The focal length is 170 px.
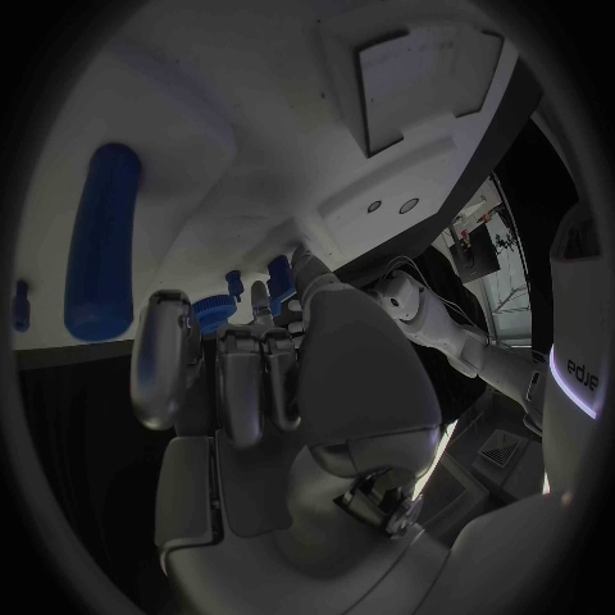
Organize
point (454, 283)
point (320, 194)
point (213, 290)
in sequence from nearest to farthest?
point (320, 194) → point (213, 290) → point (454, 283)

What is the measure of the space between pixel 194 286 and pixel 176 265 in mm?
36

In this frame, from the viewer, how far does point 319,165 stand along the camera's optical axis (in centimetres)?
8.6

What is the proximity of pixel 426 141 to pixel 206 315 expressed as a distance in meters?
0.243

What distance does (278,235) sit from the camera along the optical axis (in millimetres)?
130

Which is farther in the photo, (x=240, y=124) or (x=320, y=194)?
(x=320, y=194)

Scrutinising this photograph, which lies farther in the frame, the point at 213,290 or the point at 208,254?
the point at 213,290

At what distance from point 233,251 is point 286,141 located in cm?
7.9

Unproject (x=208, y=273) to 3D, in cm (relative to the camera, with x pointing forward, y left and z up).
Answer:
(13.3, 8.1, 2.3)

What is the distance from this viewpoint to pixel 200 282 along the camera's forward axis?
0.140m

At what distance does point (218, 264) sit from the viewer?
0.129 m

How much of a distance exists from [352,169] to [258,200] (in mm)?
63

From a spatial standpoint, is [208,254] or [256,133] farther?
[208,254]

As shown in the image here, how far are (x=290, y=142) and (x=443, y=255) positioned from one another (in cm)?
151.2

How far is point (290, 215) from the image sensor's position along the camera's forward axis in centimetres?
11.6

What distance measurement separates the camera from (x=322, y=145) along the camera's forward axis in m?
0.074

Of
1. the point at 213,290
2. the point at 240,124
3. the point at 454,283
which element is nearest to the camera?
the point at 240,124

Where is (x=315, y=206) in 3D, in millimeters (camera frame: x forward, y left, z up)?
(118, -10, 58)

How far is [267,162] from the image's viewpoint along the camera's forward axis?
0.071m

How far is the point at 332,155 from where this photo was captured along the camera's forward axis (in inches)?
3.21

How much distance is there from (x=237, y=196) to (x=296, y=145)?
37 millimetres

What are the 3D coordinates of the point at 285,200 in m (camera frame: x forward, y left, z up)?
(0.100, 0.011, 0.053)

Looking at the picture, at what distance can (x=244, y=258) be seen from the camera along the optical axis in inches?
5.47
